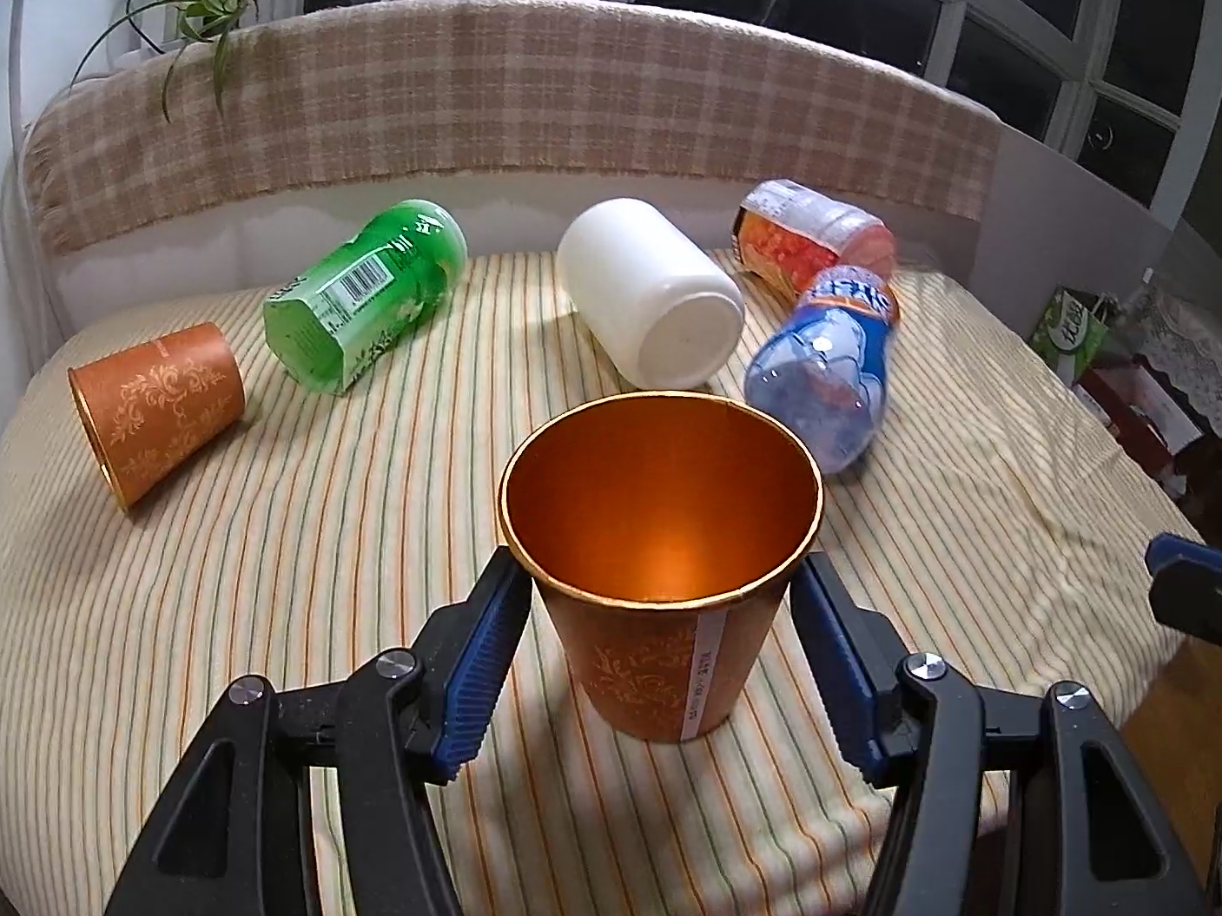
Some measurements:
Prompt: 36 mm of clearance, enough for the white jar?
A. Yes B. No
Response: B. No

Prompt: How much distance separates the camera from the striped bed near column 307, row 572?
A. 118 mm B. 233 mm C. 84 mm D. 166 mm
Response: D. 166 mm

